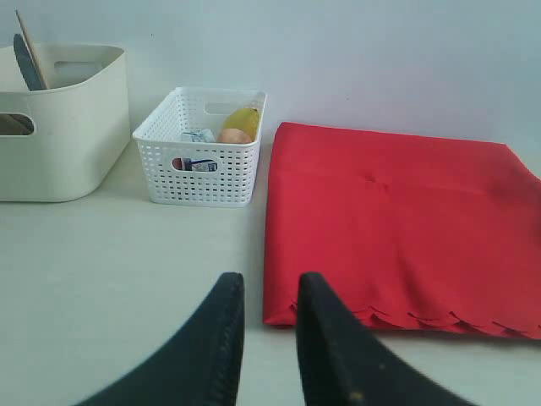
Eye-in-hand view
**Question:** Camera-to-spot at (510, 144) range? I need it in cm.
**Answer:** The depth of the spot at (510, 144) is 67.2 centimetres.

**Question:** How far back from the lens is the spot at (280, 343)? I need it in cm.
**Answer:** The scene depth at the spot at (280, 343) is 34.0 centimetres.

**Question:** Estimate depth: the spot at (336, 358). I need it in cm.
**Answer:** Seen from the camera, the spot at (336, 358) lies at a depth of 7.5 centimetres.

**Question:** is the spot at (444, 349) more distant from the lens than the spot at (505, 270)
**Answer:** No

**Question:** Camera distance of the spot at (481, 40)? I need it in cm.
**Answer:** Measured from the camera, the spot at (481, 40) is 59.0 centimetres away.

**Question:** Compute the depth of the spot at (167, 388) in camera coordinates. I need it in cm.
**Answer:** The camera is separated from the spot at (167, 388) by 6.4 centimetres.

